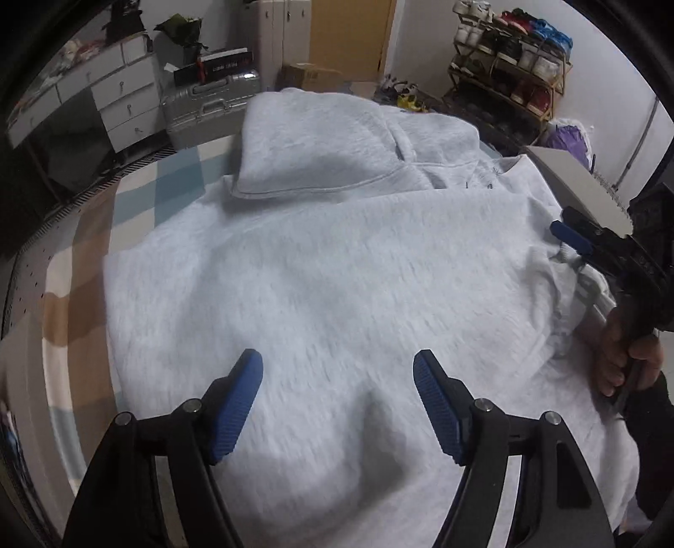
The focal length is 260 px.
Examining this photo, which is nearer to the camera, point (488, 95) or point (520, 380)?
point (520, 380)

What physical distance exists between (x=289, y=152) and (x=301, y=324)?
0.128 metres

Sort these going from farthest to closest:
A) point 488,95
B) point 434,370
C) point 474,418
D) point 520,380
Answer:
point 488,95 → point 520,380 → point 434,370 → point 474,418

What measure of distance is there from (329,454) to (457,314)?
12.0 cm

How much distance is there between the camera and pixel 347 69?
163.9cm

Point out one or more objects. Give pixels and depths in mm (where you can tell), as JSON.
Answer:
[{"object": "checked rug", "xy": [139, 198]}, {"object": "pale grey hoodie", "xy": [337, 274], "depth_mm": 165}]

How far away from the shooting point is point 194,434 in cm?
6.0

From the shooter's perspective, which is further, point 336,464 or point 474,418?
point 336,464

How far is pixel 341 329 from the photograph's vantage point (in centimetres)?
14.7

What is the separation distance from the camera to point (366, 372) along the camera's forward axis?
136 mm

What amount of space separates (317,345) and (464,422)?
91 millimetres

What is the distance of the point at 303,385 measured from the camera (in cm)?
12.9

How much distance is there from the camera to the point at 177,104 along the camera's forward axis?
0.844m

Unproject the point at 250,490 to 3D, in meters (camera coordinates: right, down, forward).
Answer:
(-0.043, 0.099, 0.094)

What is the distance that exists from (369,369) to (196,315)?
0.108 metres

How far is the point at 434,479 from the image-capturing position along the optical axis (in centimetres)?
10.3

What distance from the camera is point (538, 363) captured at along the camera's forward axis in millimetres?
143

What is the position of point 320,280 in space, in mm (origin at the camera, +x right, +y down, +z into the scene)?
(-11, -6, 162)
